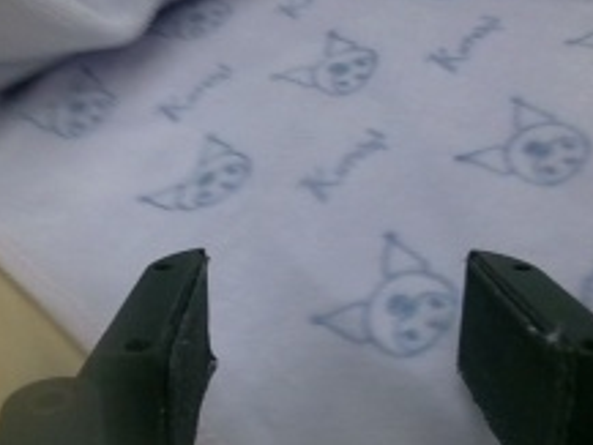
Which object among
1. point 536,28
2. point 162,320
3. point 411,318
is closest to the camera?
point 162,320

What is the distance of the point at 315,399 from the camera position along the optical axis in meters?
0.135

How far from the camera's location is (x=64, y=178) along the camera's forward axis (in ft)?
0.654

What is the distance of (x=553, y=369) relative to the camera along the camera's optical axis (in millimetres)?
72

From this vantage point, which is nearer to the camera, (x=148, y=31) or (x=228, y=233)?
(x=228, y=233)

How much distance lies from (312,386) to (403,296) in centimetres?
3.1

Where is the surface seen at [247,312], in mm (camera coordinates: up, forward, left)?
(-23, 150, 13)

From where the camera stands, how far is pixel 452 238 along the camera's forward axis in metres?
0.153

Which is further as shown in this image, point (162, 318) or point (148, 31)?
point (148, 31)

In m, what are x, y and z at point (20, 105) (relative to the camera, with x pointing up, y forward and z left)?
(0.045, 0.226, 0.105)

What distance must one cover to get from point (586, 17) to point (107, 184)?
0.160m

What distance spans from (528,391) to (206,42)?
7.32 inches

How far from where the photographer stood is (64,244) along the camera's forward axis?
0.180 metres

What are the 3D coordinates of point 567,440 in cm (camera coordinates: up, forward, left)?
(-2.7, 7.1, -3.3)

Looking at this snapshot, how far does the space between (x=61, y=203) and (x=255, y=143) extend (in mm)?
66

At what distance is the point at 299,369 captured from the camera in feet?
0.458

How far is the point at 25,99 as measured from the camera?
0.227 m

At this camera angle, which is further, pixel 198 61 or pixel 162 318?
pixel 198 61

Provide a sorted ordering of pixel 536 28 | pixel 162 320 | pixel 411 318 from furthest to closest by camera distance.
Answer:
pixel 536 28, pixel 411 318, pixel 162 320

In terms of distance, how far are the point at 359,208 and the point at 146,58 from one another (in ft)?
0.372

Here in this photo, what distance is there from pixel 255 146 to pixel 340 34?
0.056 metres

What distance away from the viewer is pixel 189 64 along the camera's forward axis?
0.220 metres

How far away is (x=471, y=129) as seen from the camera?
0.571ft
